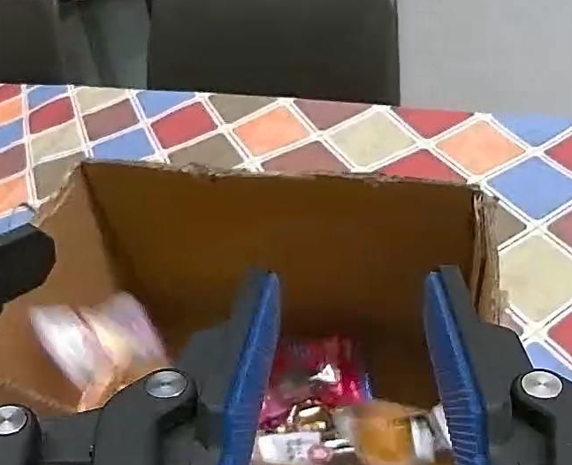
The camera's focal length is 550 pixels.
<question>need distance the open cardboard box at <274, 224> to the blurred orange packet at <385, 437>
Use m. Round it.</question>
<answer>The distance is about 0.14 meters.</answer>
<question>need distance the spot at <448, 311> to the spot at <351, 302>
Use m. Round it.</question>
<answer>The distance is about 0.23 meters.</answer>
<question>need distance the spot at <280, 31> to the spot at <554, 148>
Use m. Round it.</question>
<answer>The distance is about 0.36 meters.</answer>
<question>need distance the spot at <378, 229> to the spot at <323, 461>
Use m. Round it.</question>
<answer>The distance is about 0.14 meters.</answer>
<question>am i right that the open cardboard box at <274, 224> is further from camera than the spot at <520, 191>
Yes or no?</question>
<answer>No</answer>
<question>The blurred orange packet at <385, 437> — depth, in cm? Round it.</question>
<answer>That's 29 centimeters.</answer>
